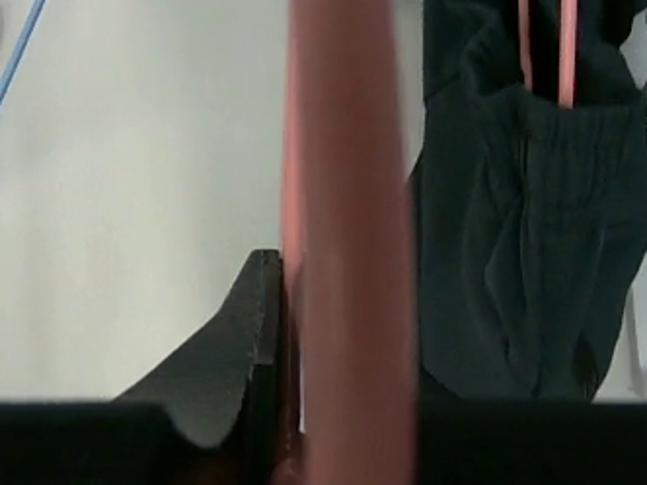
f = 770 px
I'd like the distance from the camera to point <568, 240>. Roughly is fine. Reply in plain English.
About 22 cm from the camera.

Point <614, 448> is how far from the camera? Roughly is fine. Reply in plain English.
Around 3 cm.

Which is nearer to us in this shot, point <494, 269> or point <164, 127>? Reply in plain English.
Point <494, 269> is nearer the lens.

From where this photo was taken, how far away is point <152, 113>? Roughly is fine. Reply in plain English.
Around 60 cm.

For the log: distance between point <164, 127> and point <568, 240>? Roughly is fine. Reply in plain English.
Roughly 43 cm in a straight line.

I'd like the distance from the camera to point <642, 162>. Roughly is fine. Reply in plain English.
Approximately 25 cm.

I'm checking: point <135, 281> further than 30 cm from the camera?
yes

